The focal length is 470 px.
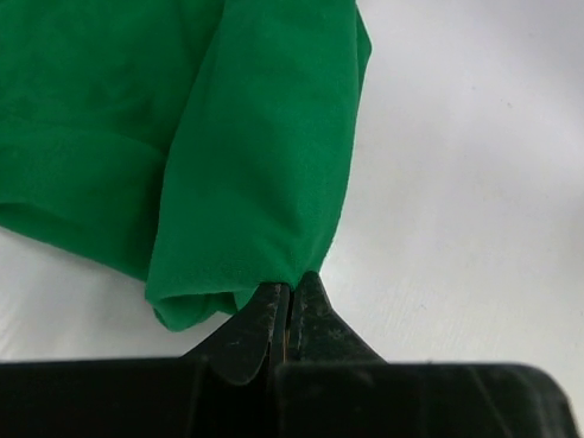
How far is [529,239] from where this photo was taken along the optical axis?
0.392 m

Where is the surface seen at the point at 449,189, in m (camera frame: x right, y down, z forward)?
(0.123, -0.023, 0.357)

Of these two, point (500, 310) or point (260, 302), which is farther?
point (500, 310)

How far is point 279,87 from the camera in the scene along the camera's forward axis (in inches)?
6.34

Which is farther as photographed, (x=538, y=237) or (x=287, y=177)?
(x=538, y=237)

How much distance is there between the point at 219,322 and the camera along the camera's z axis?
0.259 meters

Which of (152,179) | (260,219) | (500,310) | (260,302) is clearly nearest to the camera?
(260,302)

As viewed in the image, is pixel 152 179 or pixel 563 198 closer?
pixel 152 179

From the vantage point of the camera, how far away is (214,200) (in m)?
0.160

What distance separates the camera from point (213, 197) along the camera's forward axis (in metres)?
0.161

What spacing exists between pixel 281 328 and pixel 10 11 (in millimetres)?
225

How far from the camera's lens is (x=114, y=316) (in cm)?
23.8

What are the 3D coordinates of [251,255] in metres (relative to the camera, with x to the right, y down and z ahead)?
(-0.012, 0.011, 0.141)

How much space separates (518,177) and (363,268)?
0.619 ft

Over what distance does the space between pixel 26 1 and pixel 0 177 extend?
0.291 ft

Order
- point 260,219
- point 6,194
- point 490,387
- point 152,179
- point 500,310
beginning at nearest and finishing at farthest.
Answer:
point 490,387
point 260,219
point 6,194
point 152,179
point 500,310

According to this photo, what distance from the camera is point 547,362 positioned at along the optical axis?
1.245ft

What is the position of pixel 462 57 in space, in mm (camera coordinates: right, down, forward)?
(145, -138, 389)

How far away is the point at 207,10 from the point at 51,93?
0.322ft

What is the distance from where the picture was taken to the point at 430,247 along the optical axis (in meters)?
0.339

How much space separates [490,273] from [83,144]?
0.997ft

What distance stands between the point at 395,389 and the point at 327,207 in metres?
0.126

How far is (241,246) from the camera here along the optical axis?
0.145 metres
